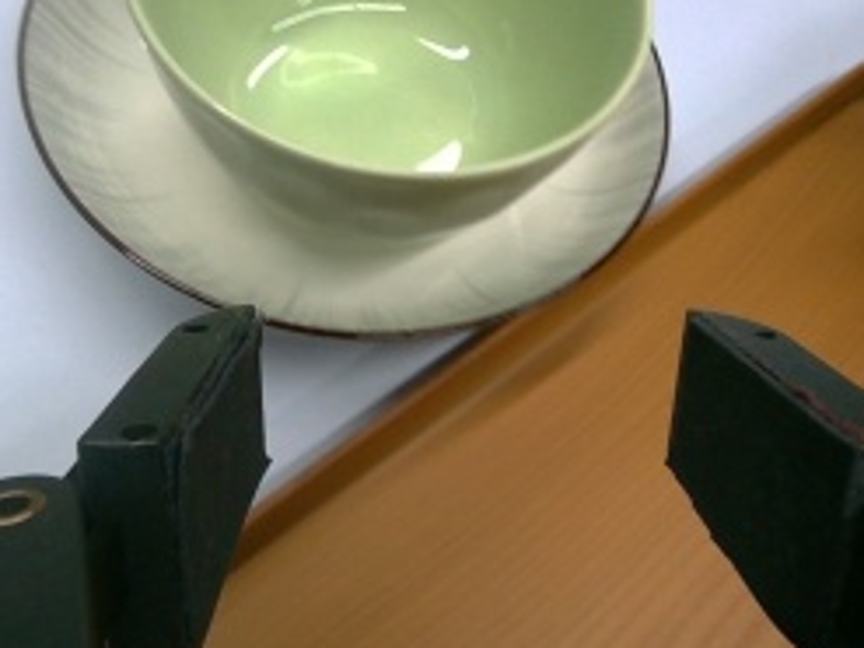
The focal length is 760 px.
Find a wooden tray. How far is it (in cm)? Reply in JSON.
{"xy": [494, 590], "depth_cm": 18.6}
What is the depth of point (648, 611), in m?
0.189
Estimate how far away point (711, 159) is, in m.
0.257
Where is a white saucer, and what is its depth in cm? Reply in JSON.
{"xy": [183, 201], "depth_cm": 21.0}
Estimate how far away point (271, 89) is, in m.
0.232
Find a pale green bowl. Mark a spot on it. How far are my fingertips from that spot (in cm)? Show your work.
Where the fingertips would meet: pixel (461, 367), depth ≈ 11.2 cm
Pale green bowl: pixel (390, 26), depth ≈ 23.9 cm
Ahead = object depth − fingertip depth = 23.9 − 11.2 = 12.7 cm
Right of the fingertips ≈ -1.2 cm
Down from the fingertips ≈ -10.2 cm
Straight-line distance = √(ahead² + right² + down²) = √(12.7² + (-1.2)² + (-10.2)²) = 16.3 cm
